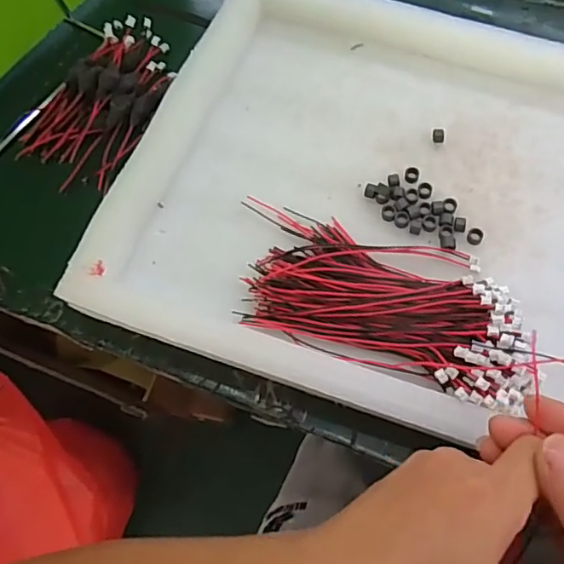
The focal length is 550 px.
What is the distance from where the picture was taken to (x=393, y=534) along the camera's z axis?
217mm

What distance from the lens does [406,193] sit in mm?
361

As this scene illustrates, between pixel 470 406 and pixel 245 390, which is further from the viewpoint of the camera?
pixel 245 390

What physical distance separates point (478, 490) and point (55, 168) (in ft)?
1.208

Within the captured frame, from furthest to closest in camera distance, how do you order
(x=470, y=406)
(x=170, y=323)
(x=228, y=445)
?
1. (x=228, y=445)
2. (x=170, y=323)
3. (x=470, y=406)

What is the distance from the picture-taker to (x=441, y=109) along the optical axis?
0.388 m

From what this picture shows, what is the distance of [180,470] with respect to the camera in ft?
3.486

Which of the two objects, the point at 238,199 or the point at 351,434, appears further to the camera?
the point at 238,199

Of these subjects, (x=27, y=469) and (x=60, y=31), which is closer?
(x=60, y=31)

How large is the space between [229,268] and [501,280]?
177 mm

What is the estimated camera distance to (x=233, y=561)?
0.790ft

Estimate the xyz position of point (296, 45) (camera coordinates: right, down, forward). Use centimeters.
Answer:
(1.2, -18.5, 41.3)

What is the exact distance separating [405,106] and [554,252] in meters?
0.154

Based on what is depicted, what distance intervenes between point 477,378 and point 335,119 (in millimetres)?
214

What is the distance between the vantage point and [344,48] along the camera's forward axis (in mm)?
412

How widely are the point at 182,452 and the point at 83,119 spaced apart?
758mm

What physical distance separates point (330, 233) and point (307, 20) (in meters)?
0.184

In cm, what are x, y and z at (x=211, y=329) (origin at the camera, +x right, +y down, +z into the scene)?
(-3.8, 2.6, 33.6)

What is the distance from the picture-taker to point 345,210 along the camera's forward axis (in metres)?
0.370

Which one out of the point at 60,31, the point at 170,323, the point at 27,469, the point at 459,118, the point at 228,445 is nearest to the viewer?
the point at 170,323

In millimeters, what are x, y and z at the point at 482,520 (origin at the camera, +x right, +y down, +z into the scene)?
(78, 90, 207)

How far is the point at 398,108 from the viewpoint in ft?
1.289

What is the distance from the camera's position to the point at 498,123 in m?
0.376
